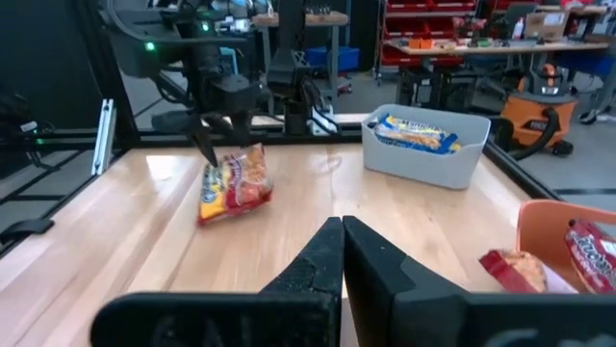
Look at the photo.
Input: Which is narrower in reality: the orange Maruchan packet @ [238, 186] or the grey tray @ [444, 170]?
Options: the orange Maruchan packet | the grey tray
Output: the orange Maruchan packet
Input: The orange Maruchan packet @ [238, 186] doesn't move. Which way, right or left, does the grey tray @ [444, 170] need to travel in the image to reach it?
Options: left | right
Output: left
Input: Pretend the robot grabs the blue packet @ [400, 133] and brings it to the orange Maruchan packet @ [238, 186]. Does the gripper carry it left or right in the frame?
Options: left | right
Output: left
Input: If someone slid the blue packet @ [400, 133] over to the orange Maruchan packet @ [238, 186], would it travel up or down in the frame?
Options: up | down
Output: down
